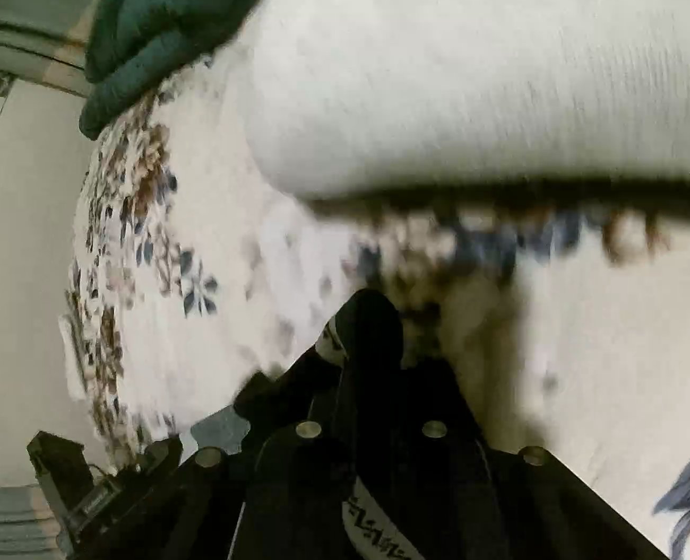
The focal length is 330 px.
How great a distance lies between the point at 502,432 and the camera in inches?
5.60

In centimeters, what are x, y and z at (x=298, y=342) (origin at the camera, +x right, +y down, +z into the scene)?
(-3.3, 4.4, 22.8)

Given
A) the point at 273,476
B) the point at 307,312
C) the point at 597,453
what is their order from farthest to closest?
the point at 307,312
the point at 597,453
the point at 273,476

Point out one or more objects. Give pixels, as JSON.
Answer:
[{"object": "bedspread", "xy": [612, 344]}, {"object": "patterned band", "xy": [389, 551]}, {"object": "dark green cushion", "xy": [161, 0]}]

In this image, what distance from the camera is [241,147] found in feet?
0.95

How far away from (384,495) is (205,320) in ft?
0.92

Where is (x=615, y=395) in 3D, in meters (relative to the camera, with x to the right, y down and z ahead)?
(0.127, 0.056, 0.108)

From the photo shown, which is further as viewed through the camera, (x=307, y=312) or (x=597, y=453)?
(x=307, y=312)

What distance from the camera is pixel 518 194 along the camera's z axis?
14.8 cm

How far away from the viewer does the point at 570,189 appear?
13.2 cm

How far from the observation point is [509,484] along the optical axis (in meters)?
0.06

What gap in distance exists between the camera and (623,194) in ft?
0.38

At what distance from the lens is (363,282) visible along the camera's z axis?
0.20m

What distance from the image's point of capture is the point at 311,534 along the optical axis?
0.158ft

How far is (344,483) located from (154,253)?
42.2 cm

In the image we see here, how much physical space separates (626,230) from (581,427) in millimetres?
100

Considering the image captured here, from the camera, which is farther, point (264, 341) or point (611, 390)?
point (264, 341)
